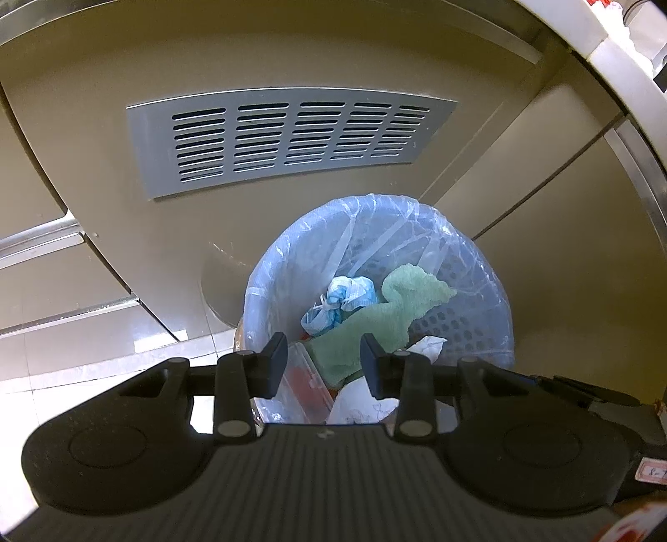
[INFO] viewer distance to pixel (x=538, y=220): 26.0 cm
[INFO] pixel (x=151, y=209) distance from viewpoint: 20.2 cm
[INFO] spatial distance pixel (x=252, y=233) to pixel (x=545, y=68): 31.8 cm
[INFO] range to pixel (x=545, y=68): 17.8 cm
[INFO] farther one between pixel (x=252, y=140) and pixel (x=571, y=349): pixel (x=571, y=349)
